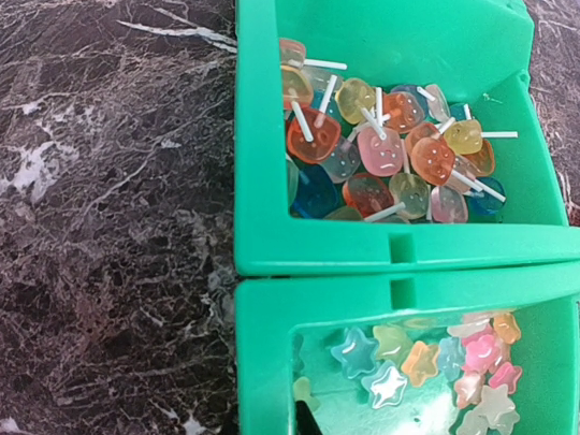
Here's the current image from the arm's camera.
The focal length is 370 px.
| closer: pixel (546, 100) or pixel (496, 274) | Pixel (496, 274) |
| pixel (438, 77) depth beyond pixel (386, 406) | 1.5 inches |
| farther-by pixel (515, 66) vs pixel (100, 198) | 1.0 inches |
